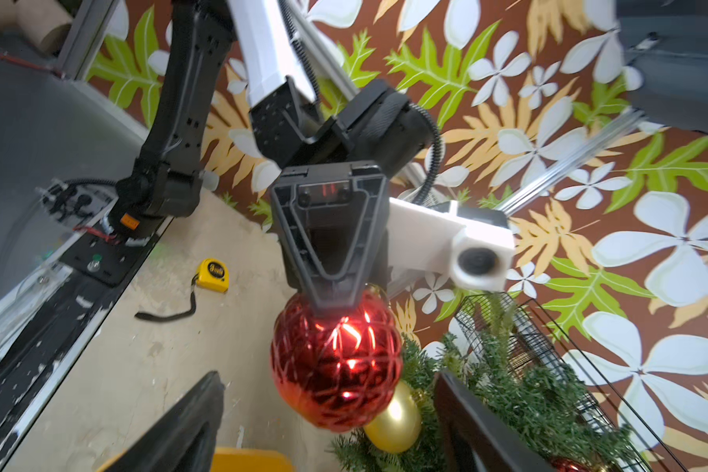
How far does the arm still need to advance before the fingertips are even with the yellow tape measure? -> ~345 millimeters
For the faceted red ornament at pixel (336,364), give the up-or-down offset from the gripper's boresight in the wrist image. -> Up: 12 millimeters
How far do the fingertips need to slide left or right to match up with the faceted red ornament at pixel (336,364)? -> Right: 2 millimeters
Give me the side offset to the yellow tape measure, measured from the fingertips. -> Left: 217 millimeters
